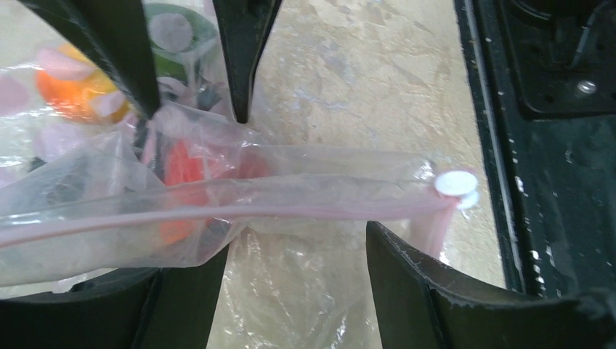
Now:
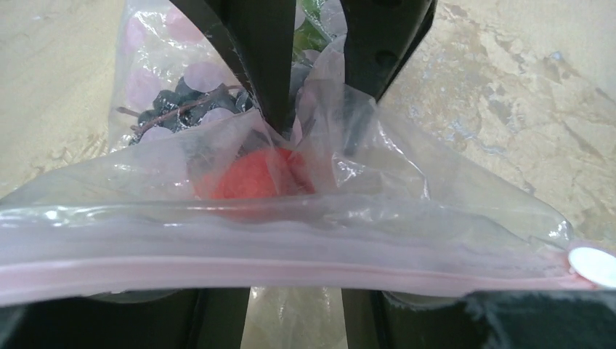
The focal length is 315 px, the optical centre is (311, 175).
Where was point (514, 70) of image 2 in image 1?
[343, 23]
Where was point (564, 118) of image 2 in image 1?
[392, 58]
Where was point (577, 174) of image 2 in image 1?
[409, 107]
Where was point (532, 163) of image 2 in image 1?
[370, 108]
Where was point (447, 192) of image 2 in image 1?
[301, 159]
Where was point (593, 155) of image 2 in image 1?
[419, 85]
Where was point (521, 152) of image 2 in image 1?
[360, 100]
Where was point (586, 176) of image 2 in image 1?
[416, 106]
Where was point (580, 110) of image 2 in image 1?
[403, 46]
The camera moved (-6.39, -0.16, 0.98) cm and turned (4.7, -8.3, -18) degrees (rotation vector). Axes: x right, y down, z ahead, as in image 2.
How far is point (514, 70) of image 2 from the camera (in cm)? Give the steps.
Same point in image 1: (343, 23)
Lens distortion: small
With the camera's turn undone = (343, 23) rotated by (-4.7, 8.3, 18) degrees = (430, 73)
Disparity in x = 430 − 514 = -84 px
Pixels from centre = 430 − 311 = 119 px
Depth = (focal length × move right − pixels from centre × move ahead) / disparity = (315 × (-6.39) − 119 × 0.98) / (-84) = (-2012.85 − 116.62) / (-84) = -2129.47 / (-84) = 25.4 cm
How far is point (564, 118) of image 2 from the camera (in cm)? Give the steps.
Same point in image 1: (392, 58)
Lens distortion: small
With the camera's turn undone = (392, 58) rotated by (-4.7, 8.3, 18) degrees = (470, 119)
Disparity in x = 470 − 564 = -94 px
Pixels from centre = 470 − 311 = 159 px
Depth = (focal length × move right − pixels from centre × move ahead) / disparity = (315 × (-6.39) − 159 × 0.98) / (-94) = (-2012.85 − 155.82) / (-94) = -2168.67 / (-94) = 23.1 cm
